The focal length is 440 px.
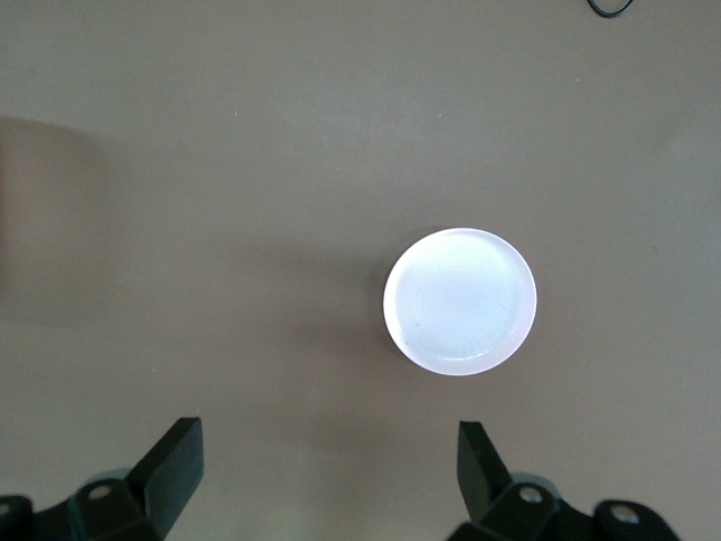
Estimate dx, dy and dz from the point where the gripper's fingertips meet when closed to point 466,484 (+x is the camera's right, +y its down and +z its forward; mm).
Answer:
(43, 7, -27)

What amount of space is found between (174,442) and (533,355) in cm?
51.0

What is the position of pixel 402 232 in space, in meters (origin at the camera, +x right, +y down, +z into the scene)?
(0.048, -0.048, 0.536)

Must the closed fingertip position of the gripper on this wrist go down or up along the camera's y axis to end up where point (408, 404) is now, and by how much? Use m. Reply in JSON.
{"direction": "down", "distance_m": 0.114}

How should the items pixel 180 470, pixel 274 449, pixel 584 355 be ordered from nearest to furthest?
pixel 180 470 < pixel 584 355 < pixel 274 449

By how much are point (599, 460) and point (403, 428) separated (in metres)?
0.266

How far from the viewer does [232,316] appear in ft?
1.845

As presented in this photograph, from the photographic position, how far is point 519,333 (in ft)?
1.765

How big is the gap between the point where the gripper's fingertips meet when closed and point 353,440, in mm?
454

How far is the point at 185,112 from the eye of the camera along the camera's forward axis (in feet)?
1.705

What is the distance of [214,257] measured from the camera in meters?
0.550

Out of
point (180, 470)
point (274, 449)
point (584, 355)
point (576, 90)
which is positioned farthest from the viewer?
point (274, 449)

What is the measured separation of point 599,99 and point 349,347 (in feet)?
1.380

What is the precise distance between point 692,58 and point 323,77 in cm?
41.8

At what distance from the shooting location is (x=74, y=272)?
559mm

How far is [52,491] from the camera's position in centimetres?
61.8

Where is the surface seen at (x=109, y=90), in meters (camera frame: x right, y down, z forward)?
(-0.304, -0.218, 0.518)

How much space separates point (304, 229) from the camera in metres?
0.539

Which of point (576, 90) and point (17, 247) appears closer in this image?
point (576, 90)

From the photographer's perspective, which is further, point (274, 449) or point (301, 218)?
point (274, 449)

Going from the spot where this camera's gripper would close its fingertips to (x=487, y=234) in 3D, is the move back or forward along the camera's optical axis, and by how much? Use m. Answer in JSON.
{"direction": "forward", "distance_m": 0.352}

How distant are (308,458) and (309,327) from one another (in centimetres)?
18.6

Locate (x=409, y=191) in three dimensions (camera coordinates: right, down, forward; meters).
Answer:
(0.055, -0.098, 0.526)

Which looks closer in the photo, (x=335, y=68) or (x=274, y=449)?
(x=335, y=68)

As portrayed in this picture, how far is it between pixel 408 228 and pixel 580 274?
0.221 metres

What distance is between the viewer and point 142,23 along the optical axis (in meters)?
0.504

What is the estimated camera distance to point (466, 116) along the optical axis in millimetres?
509
